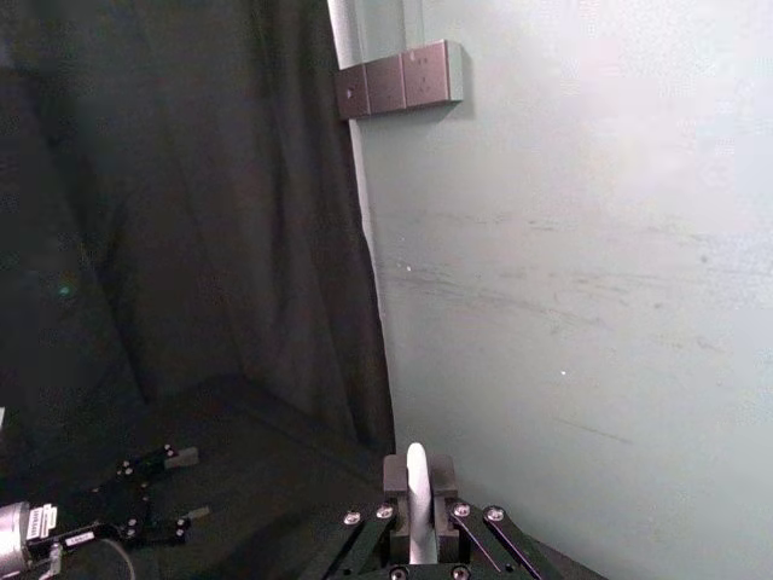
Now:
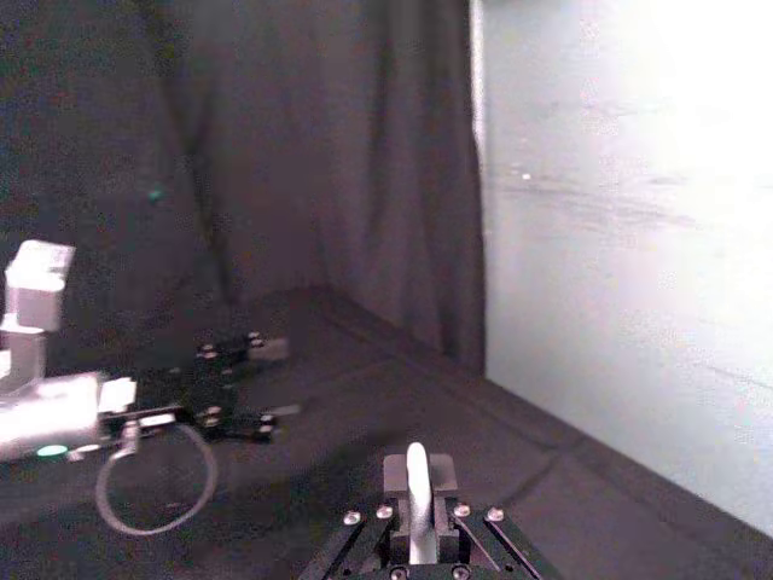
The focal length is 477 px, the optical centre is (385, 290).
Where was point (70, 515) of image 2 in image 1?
out of view
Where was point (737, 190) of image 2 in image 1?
[561, 283]
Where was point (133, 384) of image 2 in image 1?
[54, 509]
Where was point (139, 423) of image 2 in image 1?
[62, 544]
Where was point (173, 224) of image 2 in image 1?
[84, 333]
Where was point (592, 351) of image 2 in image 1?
[478, 414]
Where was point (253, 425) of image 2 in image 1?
[169, 531]
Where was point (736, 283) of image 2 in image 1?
[572, 355]
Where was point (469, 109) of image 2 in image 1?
[356, 212]
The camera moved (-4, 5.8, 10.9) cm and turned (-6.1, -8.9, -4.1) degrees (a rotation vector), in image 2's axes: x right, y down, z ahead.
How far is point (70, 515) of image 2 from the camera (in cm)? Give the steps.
Match in image 1: out of view, so can't triangulate
Depth ≈ 43.2 cm
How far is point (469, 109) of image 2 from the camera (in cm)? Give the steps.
Match in image 1: (356, 212)
Lens distortion: small
Corrected for the turn = (356, 212) rotated by (6.1, 8.9, 4.1) degrees = (438, 159)
Disparity in y = 159 - 109 = 50 px
Pixels from centre = 159 - 290 = -131 px
Depth = (focal length * move down - pixels from centre * move ahead) / disparity = (477 * 5.8 - (-131) * 10.9) / 50 = (2766.6 - (-1427.9)) / 50 = 4194.5 / 50 = 83.9 cm
